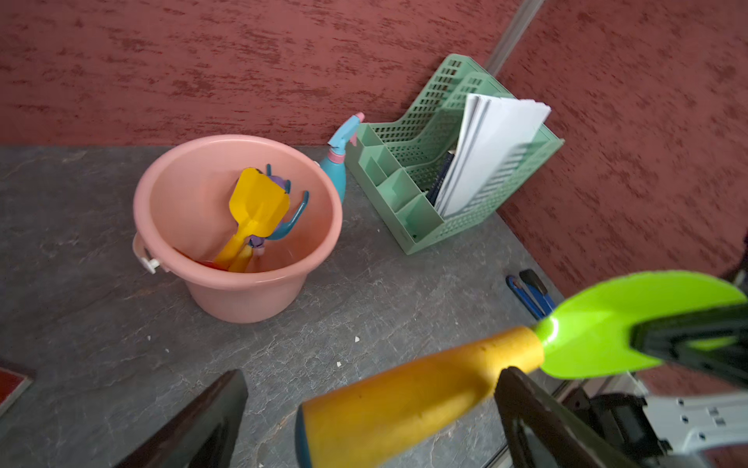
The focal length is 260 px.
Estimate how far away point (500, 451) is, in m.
0.425
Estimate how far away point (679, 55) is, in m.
0.508
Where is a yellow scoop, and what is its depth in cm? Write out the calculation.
Location: (258, 203)
Opposite edges: (234, 259), (270, 178)
Size in pixels = sqrt((270 - 234)^2 + (259 - 178)^2) = 89 px
Physical size: about 12.6 cm
Depth = focal length * physical size / size in pixels = 260 * 12.6 / 89 = 36.8 cm
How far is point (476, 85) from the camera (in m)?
0.676
